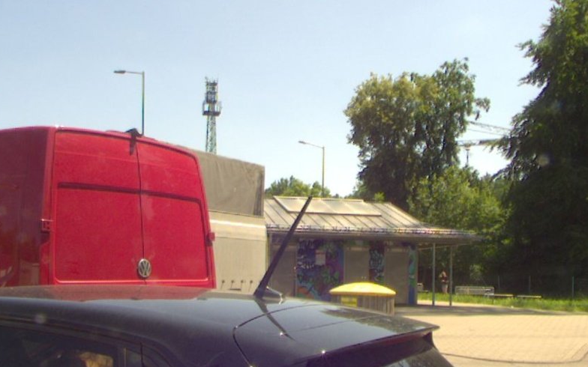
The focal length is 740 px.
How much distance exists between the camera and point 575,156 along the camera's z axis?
2054 inches

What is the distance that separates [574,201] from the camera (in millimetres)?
50134

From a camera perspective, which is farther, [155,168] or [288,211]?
[288,211]

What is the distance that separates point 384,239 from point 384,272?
6.65 feet

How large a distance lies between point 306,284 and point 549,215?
94.1 ft

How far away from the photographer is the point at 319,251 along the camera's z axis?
29.6 m

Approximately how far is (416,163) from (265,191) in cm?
5589

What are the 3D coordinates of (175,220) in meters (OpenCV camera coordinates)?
(-0.95, 0.29, 5.84)

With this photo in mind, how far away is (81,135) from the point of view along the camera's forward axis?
5215 millimetres

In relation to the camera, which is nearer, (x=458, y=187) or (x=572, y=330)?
(x=572, y=330)

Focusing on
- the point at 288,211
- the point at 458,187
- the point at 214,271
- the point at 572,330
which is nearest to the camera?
the point at 214,271

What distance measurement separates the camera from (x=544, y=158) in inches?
1995

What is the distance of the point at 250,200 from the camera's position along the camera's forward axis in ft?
30.8

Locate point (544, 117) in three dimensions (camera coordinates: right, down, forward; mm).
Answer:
(17213, -4226, 52365)

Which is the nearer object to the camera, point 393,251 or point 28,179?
point 28,179

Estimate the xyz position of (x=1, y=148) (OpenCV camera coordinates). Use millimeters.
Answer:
(-2081, -236, 5222)

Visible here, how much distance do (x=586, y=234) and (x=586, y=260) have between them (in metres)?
2.37

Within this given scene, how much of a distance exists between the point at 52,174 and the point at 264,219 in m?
4.84

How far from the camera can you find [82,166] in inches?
203

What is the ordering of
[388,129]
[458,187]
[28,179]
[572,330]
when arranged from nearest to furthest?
[28,179] → [572,330] → [458,187] → [388,129]

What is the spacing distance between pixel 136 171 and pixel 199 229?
2.65 ft

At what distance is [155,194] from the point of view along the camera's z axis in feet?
18.6

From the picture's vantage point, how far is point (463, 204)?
48.6m
